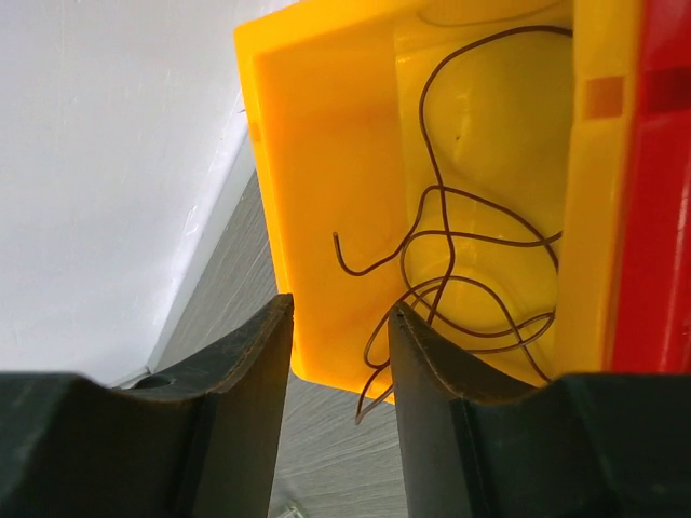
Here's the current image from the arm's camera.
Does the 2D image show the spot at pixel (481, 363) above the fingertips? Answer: No
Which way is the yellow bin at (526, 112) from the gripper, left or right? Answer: Right
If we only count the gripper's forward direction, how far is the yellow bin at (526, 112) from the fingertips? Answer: 0.060 metres
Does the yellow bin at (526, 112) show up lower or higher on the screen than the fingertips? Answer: Higher
